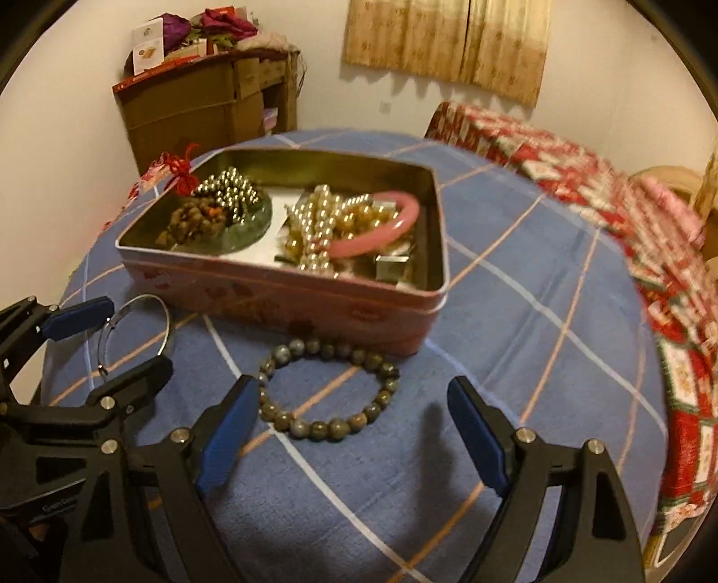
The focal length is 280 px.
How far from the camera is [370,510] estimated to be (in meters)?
0.094

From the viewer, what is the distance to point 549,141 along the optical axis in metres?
0.722

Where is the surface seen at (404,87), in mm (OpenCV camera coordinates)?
(403, -1618, 1536)

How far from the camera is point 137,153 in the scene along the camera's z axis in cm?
83.7

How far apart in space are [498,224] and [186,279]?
263mm

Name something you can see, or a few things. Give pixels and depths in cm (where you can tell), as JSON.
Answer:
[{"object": "silver bangle", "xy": [166, 332]}, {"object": "pink bangle", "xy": [382, 229]}, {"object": "pink tin", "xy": [288, 295], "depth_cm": 12.2}, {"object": "grey bead bracelet", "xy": [328, 425]}]

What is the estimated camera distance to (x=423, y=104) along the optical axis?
1.630 metres

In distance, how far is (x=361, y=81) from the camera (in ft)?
4.990

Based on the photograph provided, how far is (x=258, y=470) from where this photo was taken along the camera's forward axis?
10.1 centimetres

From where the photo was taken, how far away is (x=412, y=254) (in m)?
0.190

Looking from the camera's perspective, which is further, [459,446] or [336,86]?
[336,86]

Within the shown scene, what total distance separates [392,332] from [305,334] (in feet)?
0.148

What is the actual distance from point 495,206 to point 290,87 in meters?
1.821

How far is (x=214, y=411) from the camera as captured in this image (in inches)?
3.25

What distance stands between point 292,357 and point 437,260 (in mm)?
92

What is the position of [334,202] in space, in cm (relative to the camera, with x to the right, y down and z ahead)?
(-1.0, -6.4, 16.1)

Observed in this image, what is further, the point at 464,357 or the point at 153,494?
the point at 464,357

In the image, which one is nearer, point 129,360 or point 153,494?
point 153,494
